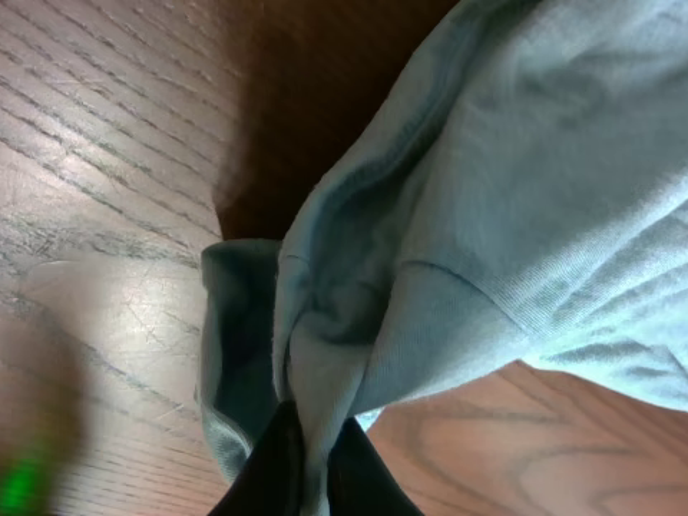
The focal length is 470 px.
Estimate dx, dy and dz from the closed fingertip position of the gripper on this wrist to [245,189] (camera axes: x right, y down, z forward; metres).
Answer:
(-0.026, -0.057, 0.062)

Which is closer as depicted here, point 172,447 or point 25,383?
point 25,383

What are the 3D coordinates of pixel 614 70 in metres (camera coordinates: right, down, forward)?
(0.092, -0.064, 0.164)

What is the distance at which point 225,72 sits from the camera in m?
0.136

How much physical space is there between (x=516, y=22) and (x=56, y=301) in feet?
0.592

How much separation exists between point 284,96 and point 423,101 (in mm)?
44

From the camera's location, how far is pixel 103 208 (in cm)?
14.8

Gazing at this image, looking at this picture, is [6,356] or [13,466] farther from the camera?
[13,466]

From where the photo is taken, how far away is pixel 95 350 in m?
0.175

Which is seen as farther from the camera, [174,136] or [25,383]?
[25,383]

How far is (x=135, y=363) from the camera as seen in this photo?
18.2 cm

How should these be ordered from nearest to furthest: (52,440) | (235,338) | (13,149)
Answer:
(13,149) → (235,338) → (52,440)

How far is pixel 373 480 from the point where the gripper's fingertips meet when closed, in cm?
3.6

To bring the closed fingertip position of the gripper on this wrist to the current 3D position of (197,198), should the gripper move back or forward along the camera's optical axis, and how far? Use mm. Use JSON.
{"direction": "forward", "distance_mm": 59}

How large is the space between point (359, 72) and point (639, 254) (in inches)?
5.65

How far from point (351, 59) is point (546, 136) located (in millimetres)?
76

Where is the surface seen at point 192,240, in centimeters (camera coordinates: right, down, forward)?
(-5.3, -0.6, 16.1)

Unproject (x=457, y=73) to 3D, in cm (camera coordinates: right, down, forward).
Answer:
(3.6, -5.9, 15.2)

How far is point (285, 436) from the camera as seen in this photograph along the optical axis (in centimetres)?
7.5

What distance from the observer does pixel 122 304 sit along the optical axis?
167 millimetres

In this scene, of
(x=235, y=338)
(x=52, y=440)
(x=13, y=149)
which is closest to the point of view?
(x=13, y=149)

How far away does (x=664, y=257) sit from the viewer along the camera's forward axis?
206 mm

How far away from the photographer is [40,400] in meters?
0.180

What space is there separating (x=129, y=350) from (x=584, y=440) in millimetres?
269

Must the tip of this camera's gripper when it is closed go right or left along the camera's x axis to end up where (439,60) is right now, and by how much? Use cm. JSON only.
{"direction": "right", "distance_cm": 3.7}

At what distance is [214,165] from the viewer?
0.491 feet

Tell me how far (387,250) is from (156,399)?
11.9 cm
